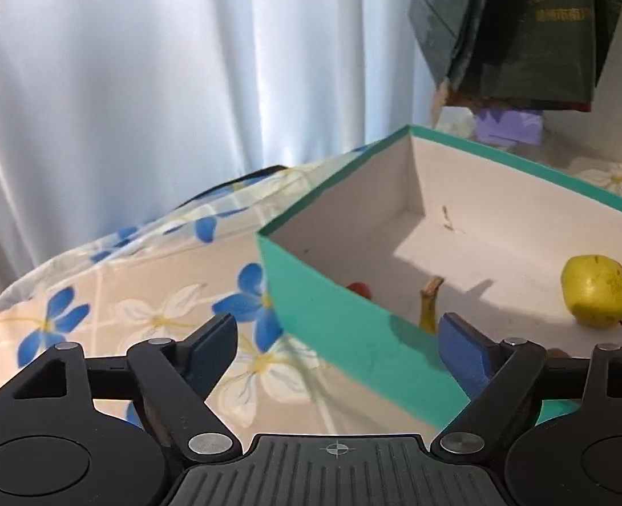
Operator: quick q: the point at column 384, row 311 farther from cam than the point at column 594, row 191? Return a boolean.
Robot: false
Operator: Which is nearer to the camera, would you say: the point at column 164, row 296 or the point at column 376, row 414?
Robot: the point at column 376, row 414
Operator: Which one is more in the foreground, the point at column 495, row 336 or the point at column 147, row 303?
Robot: the point at column 495, row 336
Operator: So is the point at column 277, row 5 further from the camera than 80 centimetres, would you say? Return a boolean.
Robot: false
